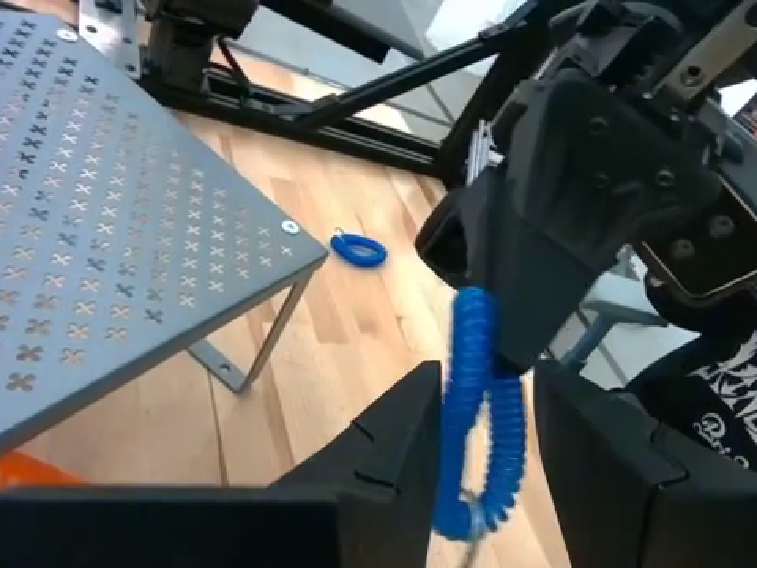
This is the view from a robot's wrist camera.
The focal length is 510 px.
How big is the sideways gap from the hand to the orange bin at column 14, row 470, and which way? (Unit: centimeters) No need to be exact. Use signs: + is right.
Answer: -19
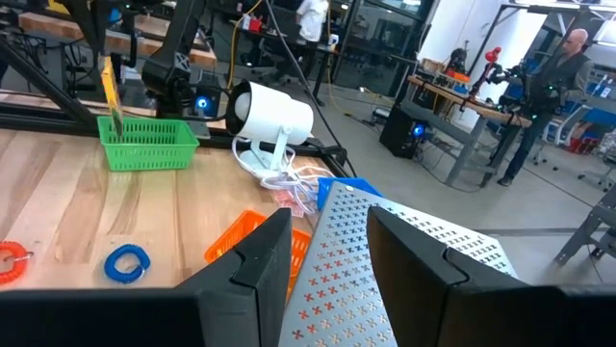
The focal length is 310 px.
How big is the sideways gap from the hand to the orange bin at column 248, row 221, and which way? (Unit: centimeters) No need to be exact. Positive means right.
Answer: -9
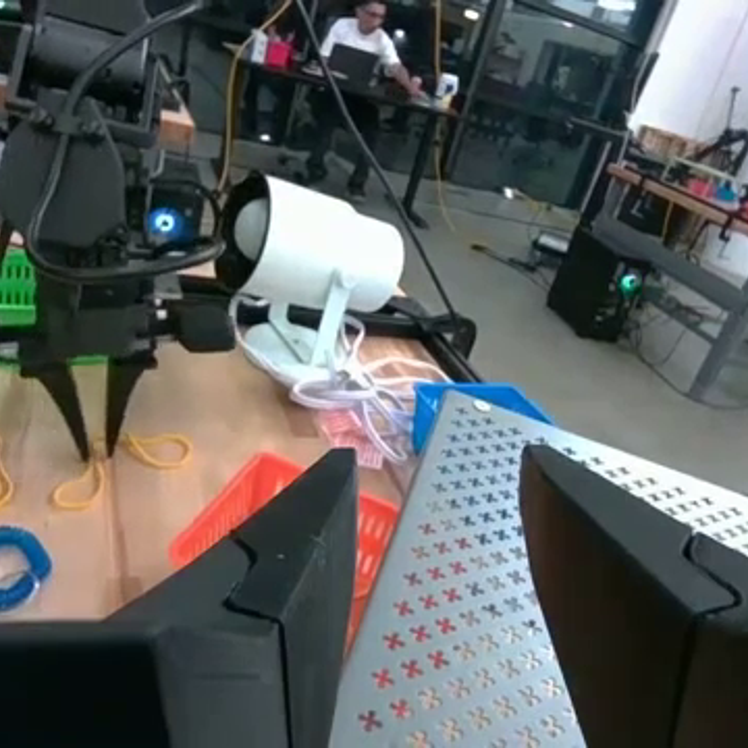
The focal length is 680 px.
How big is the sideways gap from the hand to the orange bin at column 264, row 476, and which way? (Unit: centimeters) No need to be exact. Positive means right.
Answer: -9
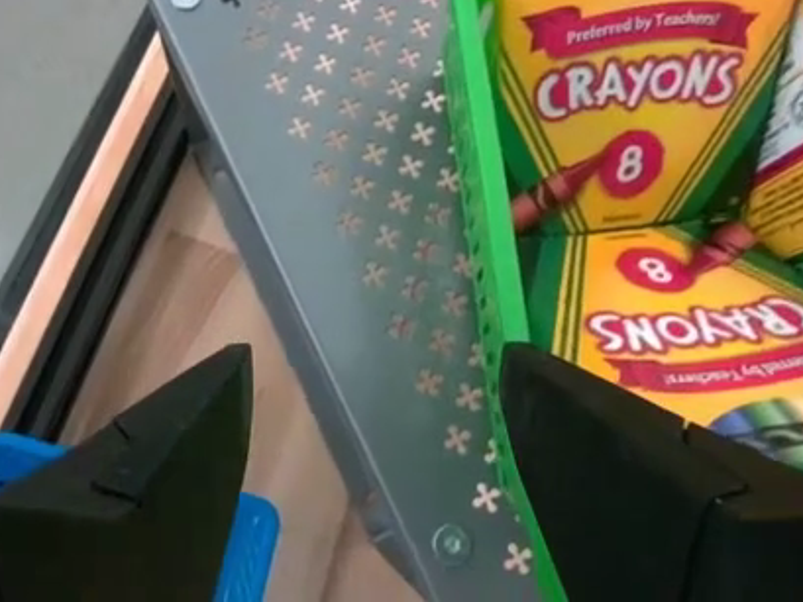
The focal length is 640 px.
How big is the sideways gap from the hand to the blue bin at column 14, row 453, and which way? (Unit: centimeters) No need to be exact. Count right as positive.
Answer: -12
